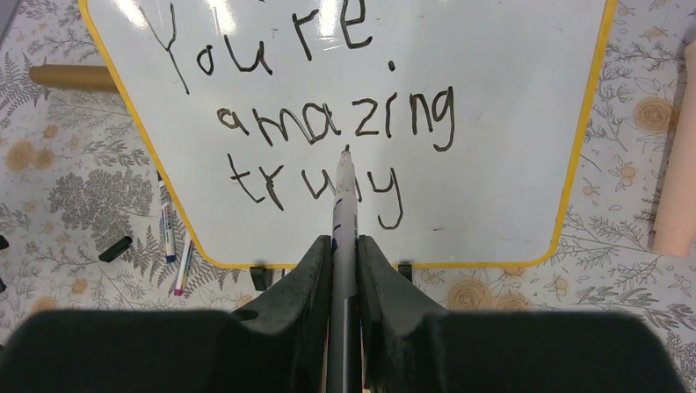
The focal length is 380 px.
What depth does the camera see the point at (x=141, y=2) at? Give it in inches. 10.1 in.
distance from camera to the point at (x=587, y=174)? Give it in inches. 15.0 in.
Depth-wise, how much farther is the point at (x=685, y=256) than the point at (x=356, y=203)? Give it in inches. 6.9 in.
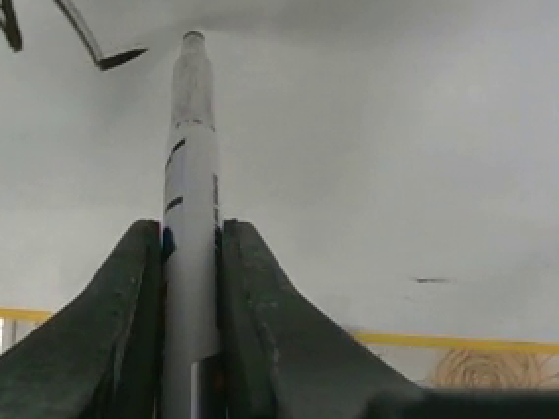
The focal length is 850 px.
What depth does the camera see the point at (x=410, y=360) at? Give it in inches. 13.6 in.
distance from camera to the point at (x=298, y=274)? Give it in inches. 11.2 in.
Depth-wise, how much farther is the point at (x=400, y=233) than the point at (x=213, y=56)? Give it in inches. 2.7 in.
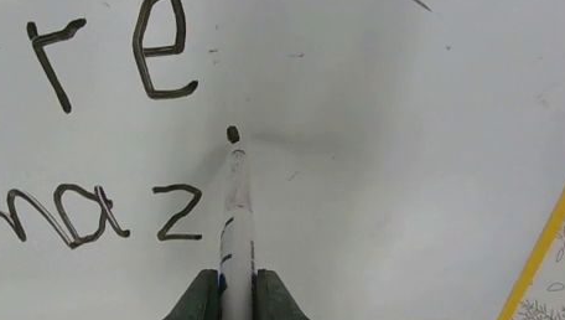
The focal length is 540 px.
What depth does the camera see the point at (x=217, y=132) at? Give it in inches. 7.8 in.
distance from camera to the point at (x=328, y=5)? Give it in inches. 7.0 in.
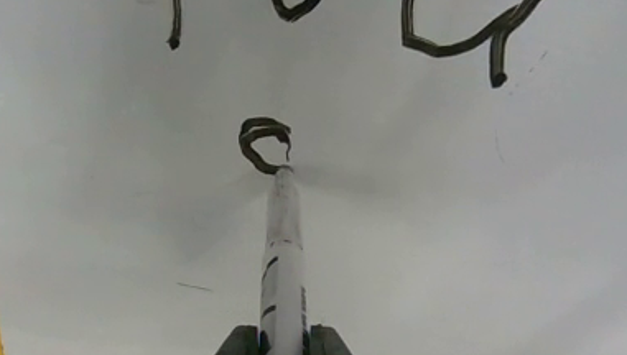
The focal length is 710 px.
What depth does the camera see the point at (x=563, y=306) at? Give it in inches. 8.6 in.
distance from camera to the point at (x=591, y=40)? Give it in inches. 6.1 in.
